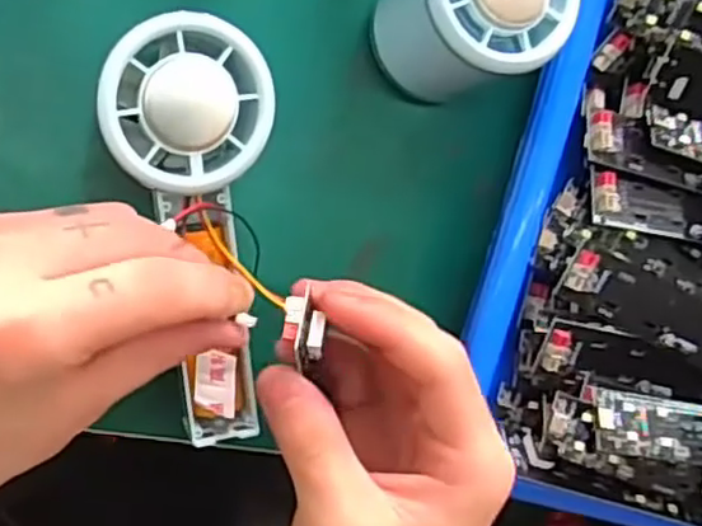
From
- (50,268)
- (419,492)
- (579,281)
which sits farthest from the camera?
(579,281)

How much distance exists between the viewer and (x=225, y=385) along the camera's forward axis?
293 millimetres

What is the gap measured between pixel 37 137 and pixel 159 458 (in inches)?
6.89

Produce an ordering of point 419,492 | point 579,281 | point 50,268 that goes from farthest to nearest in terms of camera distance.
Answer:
point 579,281 → point 419,492 → point 50,268

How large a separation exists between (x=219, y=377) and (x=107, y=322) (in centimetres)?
9.1

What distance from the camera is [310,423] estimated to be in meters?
0.256

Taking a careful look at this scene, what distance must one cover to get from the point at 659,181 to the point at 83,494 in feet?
0.936

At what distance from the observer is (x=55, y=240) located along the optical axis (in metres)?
0.216

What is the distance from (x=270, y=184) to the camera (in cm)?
32.6

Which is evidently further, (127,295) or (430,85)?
(430,85)

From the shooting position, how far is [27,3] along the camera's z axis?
289mm

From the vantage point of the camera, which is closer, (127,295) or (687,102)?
(127,295)

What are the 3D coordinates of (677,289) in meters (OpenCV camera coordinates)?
(0.123, 0.010, 0.337)

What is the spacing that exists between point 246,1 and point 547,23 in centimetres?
11.4

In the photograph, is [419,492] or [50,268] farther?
[419,492]

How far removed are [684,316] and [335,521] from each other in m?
0.167

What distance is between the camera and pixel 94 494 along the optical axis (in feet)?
1.225

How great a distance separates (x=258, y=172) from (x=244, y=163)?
0.058 metres

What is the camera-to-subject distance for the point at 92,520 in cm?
37.0

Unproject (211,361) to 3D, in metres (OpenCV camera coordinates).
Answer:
(-0.052, 0.036, 0.292)

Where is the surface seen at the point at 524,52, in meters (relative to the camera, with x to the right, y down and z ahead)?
(0.058, -0.074, 0.294)

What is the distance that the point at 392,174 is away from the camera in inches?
13.40

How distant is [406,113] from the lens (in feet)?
1.115
